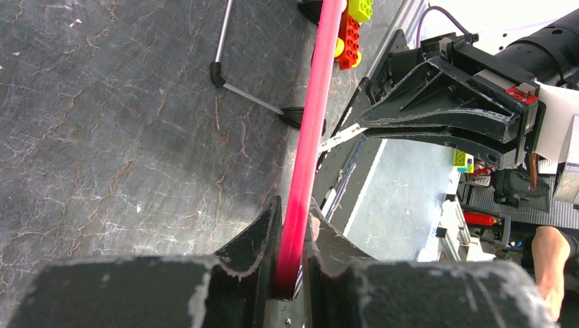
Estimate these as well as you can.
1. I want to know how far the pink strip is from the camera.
About 104 mm.
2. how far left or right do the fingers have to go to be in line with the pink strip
Roughly 4 mm to the right for the pink strip.
